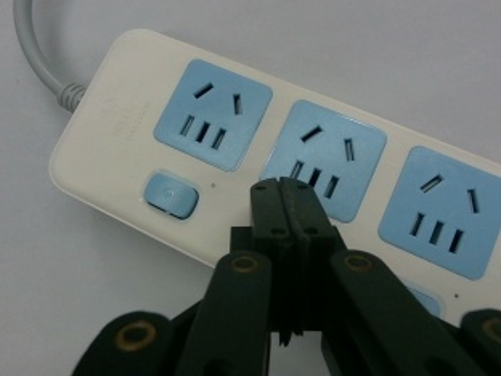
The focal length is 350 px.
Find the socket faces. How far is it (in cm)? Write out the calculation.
Pixel: (211, 114)
Endpoints: (193, 157), (230, 73)
Size in the image = sqrt((230 - 193)^2 + (157 - 73)^2) = 92 px
Real size: about 3.4 cm
Depth = focal length * real size / size in the image = 350 * 3.4 / 92 = 12.9 cm
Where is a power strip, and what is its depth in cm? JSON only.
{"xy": [151, 94], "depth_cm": 12.8}
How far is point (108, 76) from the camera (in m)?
0.131
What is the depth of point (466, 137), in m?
0.143
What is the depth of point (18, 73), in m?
0.168
